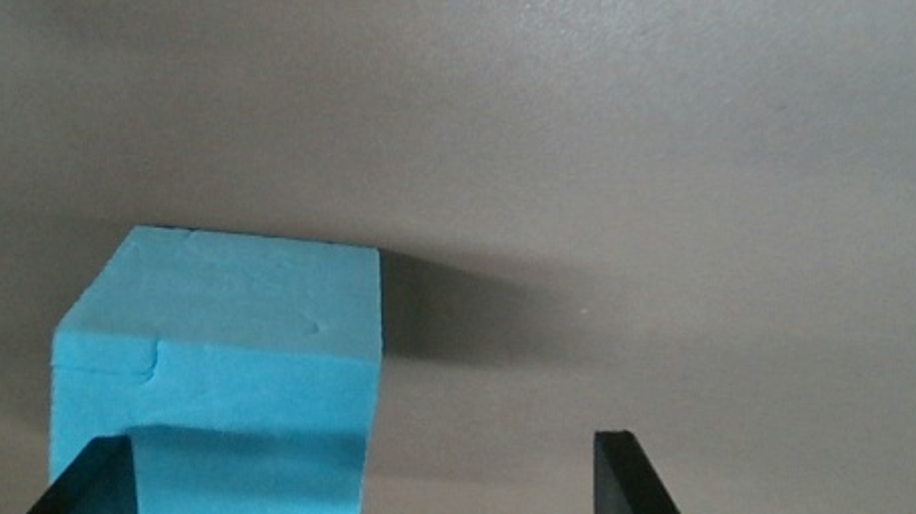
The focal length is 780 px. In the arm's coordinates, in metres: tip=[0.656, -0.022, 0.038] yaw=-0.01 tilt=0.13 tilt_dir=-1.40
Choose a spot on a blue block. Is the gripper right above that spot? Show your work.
Blue block: pixel (226, 349)
Where the gripper would land: (367, 444)
Error right in the image ≈ -0.024 m
Error up in the image ≈ 0.029 m
Image right, in the arm's axes = (cos(yaw), sin(yaw)) = (cos(-0.01), sin(-0.01)) = (1.000, -0.010)
Image up, in the arm's axes = (-sin(yaw), cos(yaw)) = (0.010, 1.000)
Move = error right × image right + error up × image up = -0.024 × (1.000, -0.010) + 0.029 × (0.010, 1.000) = (-0.024, 0.029) m
Goal = tip + move = (0.656, -0.022) + (-0.024, 0.029) = (0.632, 0.007) m
Length of the move = √((-0.024)² + 0.029²) = 0.038 m
Lined up (within 0.02 m)? 0.038 ≥ 0.02, so no
